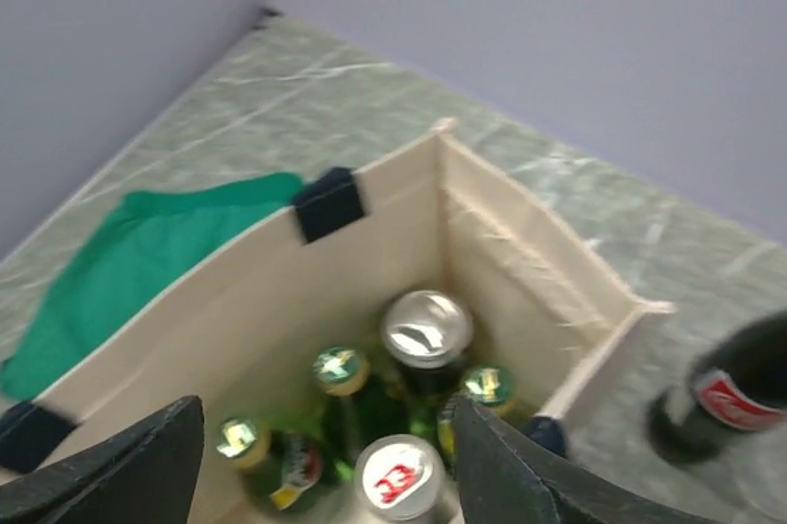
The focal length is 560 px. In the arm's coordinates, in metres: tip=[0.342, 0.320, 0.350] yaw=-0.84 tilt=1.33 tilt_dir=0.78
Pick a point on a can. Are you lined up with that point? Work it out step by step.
Can: at (402, 484)
Spot straight below the gripper: (399, 518)
Offset right in the picture ~ 0.002 m
Offset up in the picture ~ 0.020 m
Picture right, in the arm's axes = (cos(yaw), sin(yaw)) = (cos(-0.84), sin(-0.84)) = (0.667, -0.745)
Picture up, in the arm's axes = (-sin(yaw), cos(yaw)) = (0.745, 0.667)
Move = offset right * picture right + offset up * picture up = 0.002 * (0.667, -0.745) + 0.020 * (0.745, 0.667) = (0.016, 0.012) m
Goal = tip + move = (0.342, 0.320) + (0.016, 0.012) = (0.358, 0.332) m
Length of the move = sqrt(0.016**2 + 0.012**2) = 0.02000 m
Lined up (within 0.02 m)? 0.02000 >= 0.02, so no
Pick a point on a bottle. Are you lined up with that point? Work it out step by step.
Bottle: at (732, 396)
Spot straight below the gripper: (399, 518)
Offset right in the picture ~ 0.196 m
Offset up in the picture ~ 0.064 m
Picture right, in the arm's axes = (cos(yaw), sin(yaw)) = (cos(-0.84), sin(-0.84)) = (0.667, -0.745)
Picture up, in the arm's axes = (-sin(yaw), cos(yaw)) = (0.745, 0.667)
Move = offset right * picture right + offset up * picture up = 0.196 * (0.667, -0.745) + 0.064 * (0.745, 0.667) = (0.178, -0.103) m
Goal = tip + move = (0.342, 0.320) + (0.178, -0.103) = (0.520, 0.217) m
Length of the move = sqrt(0.178**2 + (-0.103)**2) = 0.206 m
Lined up (within 0.02 m)? 0.206 >= 0.02, so no
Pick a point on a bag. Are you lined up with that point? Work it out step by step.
Bag: at (234, 334)
Spot straight below the gripper: (399, 518)
Offset right in the picture ~ -0.087 m
Offset up in the picture ~ 0.095 m
Picture right, in the arm's axes = (cos(yaw), sin(yaw)) = (cos(-0.84), sin(-0.84)) = (0.667, -0.745)
Picture up, in the arm's axes = (-sin(yaw), cos(yaw)) = (0.745, 0.667)
Move = offset right * picture right + offset up * picture up = -0.087 * (0.667, -0.745) + 0.095 * (0.745, 0.667) = (0.013, 0.128) m
Goal = tip + move = (0.342, 0.320) + (0.013, 0.128) = (0.355, 0.448) m
Length of the move = sqrt(0.013**2 + 0.128**2) = 0.129 m
Lined up (within 0.02 m)? 0.129 >= 0.02, so no
